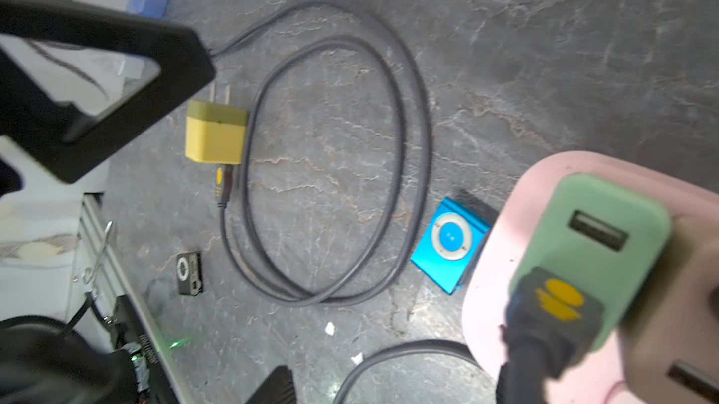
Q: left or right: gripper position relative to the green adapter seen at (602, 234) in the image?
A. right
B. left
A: B
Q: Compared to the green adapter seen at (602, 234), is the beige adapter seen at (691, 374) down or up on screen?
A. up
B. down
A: B
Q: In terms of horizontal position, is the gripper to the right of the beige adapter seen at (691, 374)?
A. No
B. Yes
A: A
